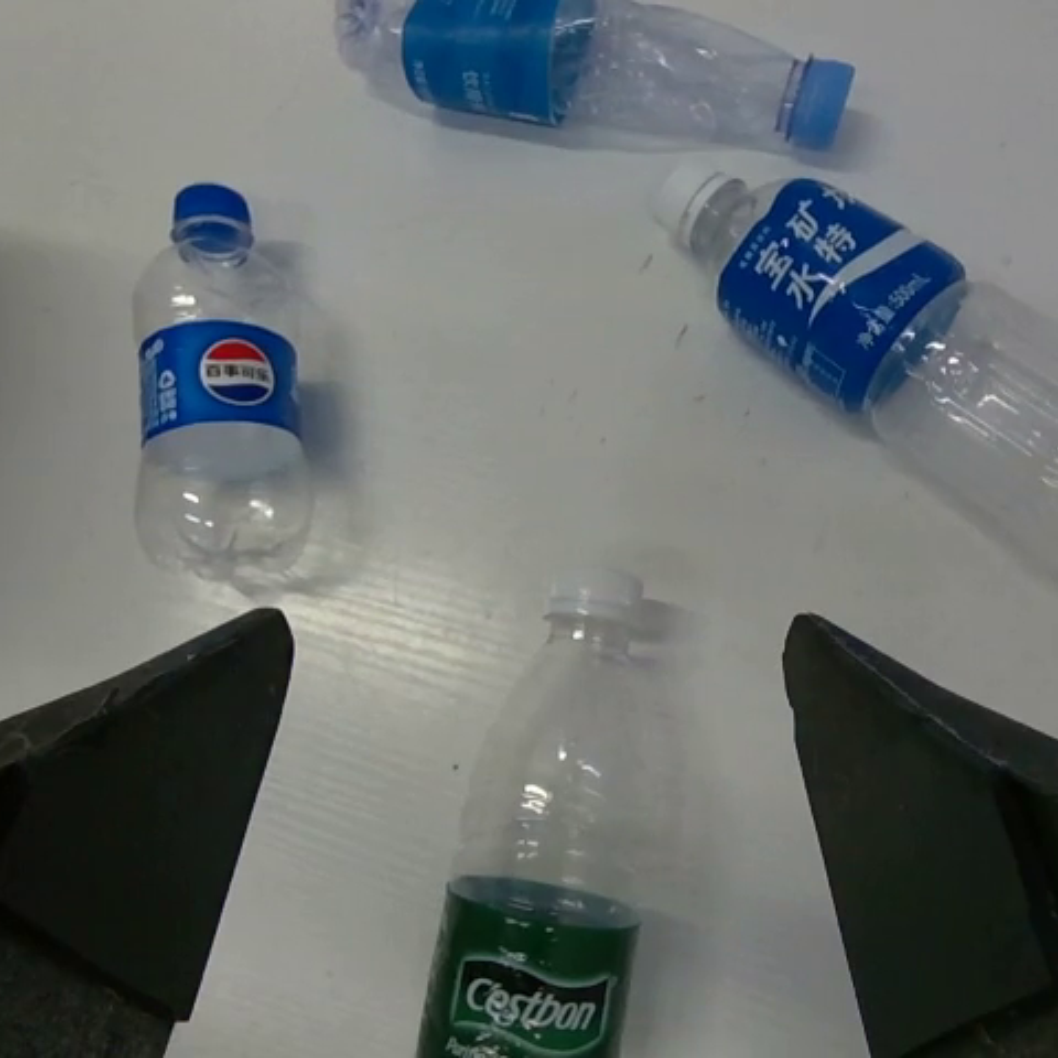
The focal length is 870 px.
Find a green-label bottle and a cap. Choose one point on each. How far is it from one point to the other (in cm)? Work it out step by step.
Green-label bottle: pixel (530, 981), depth ≈ 24.6 cm
Cap: pixel (827, 78), depth ≈ 34.5 cm
Gap across the image ≈ 33.1 cm
Depth gap = 34.5 - 24.6 = 9.9 cm
Distance = √(gap across the image² + depth gap²) = √(33.1² + 9.9²) = 34.5 cm
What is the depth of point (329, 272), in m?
0.379
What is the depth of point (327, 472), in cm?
35.6
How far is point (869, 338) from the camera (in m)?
0.291
